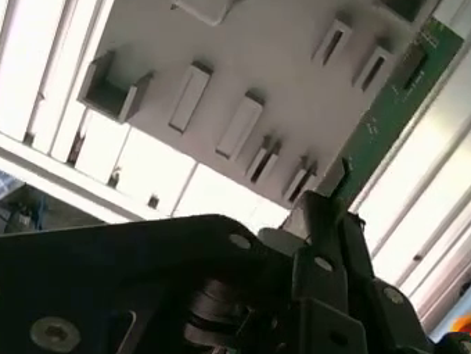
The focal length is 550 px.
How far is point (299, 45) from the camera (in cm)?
41.6
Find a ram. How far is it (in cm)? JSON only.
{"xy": [396, 107], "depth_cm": 16.8}
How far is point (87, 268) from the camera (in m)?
0.089
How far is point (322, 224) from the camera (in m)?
0.150
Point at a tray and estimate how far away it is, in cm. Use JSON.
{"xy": [251, 14], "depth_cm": 40.7}
